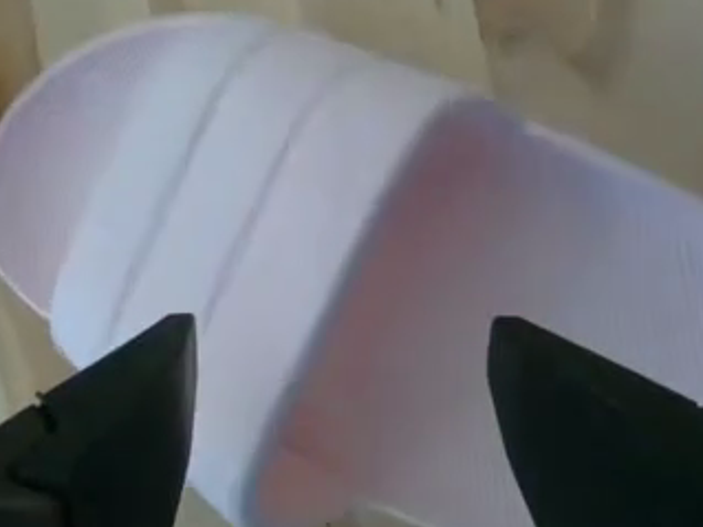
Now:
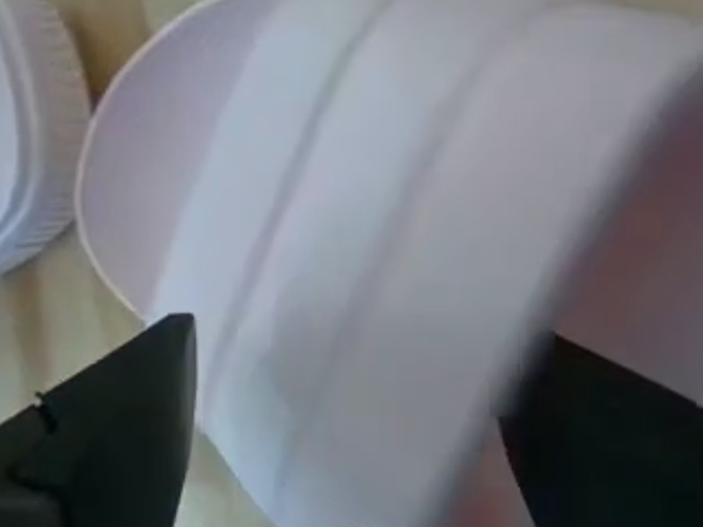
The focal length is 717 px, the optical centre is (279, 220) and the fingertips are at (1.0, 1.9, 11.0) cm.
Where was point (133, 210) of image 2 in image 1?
[31, 213]
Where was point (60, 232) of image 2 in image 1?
out of view
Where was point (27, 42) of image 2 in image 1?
out of view
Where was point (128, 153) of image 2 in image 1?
[28, 164]
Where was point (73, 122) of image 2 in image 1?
out of view
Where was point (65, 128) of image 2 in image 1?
out of view
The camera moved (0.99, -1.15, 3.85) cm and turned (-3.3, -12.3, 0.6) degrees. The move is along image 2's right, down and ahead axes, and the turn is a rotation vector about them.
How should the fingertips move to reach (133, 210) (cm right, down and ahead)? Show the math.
Same point in image 1: (31, 213)
Lens distortion: small
Corrected for the turn = (31, 213) rotated by (3.3, 12.3, -0.6) degrees = (193, 175)
Parallax in x = 193 - 133 = 60 px
Pixels from centre = 193 - 279 = -86 px
Depth = (focal length × move right - pixels from centre × move ahead) / parallax = (717 × 0.99 - (-86) × 3.85) / 60 = (709.83 - (-331.1)) / 60 = 1040.93 / 60 = 17.3 cm
Right of the camera = (x - centre x) × depth / focal length = (133 - 279) × 17.3 / 717 = -3.5 cm
Down from the camera = (y - centre y) × depth / focal length = (210 - 220) × 17.3 / 717 = -0.2 cm
Offset = (right, down, depth) - fingertips = (-3.5, -0.2, 17.3) - (1.0, 1.9, 11.0) = (-4.5, -2.1, 6.3) cm
Is that point where the fingertips would close? no
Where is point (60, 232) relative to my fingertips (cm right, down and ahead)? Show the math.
Same point in image 1: out of view, so can't triangulate
Estimated depth ≈ 23.2 cm
Right of the camera = (x - centre x) × depth / focal length = (60 - 279) × 23.2 / 717 = -7.1 cm
Down from the camera = (y - centre y) × depth / focal length = (232 - 220) × 23.2 / 717 = 0.4 cm
Offset = (right, down, depth) - fingertips = (-7.1, 0.4, 23.2) - (1.0, 1.9, 11.0) = (-8.1, -1.5, 12.2) cm
Is that point where the fingertips would close? no
